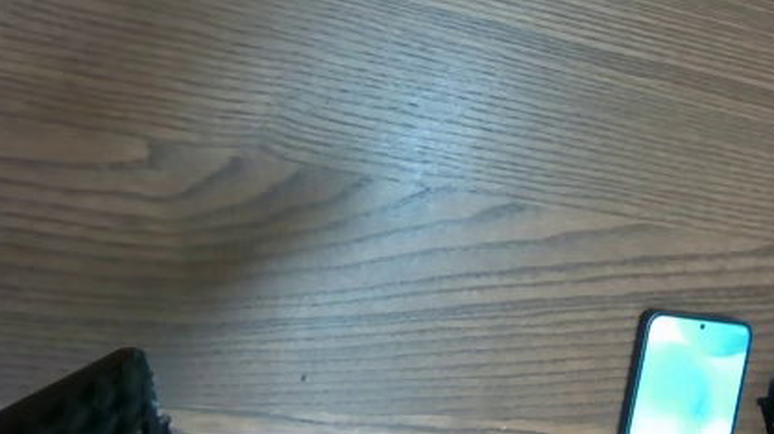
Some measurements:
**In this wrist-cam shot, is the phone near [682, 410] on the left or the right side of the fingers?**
right

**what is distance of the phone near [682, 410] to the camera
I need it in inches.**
13.9

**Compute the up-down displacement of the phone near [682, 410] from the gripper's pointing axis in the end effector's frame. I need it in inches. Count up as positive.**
-8.3

